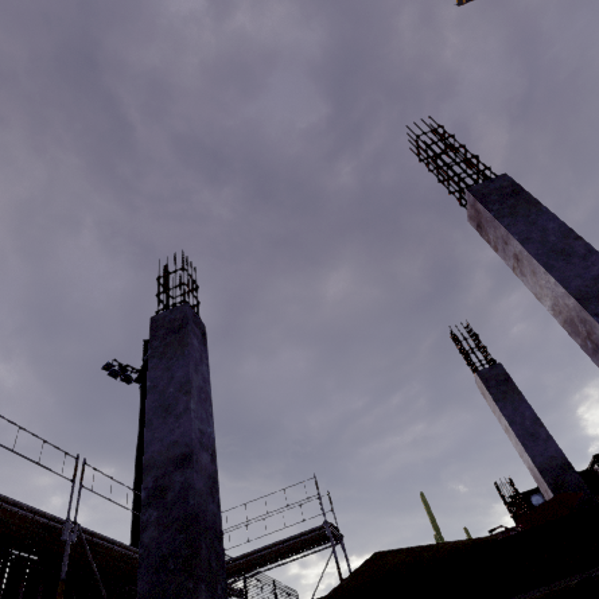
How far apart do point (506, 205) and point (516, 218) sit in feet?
1.00

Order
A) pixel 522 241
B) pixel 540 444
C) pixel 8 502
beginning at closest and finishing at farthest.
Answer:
pixel 522 241 < pixel 8 502 < pixel 540 444

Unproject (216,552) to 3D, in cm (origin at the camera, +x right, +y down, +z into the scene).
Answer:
(-84, 255, 435)

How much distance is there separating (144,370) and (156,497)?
16516 mm

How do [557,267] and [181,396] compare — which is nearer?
[557,267]

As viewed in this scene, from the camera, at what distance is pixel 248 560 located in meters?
12.3

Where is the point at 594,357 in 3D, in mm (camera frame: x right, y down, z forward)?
(3154, 617, 4492)

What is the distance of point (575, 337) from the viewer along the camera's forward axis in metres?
4.71

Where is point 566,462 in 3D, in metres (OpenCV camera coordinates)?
(4.98, 3.04, 7.85)

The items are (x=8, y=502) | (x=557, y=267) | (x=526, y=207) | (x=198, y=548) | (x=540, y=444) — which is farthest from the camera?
(x=540, y=444)

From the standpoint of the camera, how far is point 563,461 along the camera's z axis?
7880mm

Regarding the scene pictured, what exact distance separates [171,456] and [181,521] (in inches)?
28.8

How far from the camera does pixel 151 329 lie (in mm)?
6332

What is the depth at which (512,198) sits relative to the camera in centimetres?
571

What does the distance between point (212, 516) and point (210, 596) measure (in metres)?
0.77

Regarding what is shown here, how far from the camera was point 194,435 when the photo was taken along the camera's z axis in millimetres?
4933

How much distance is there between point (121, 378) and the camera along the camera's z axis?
64.1ft

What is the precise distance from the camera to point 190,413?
16.7ft

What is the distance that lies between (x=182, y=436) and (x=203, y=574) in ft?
4.67

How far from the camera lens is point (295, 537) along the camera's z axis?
11833mm

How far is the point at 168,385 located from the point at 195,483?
1409 millimetres

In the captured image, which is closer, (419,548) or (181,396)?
(419,548)

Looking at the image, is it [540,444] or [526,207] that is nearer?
[526,207]
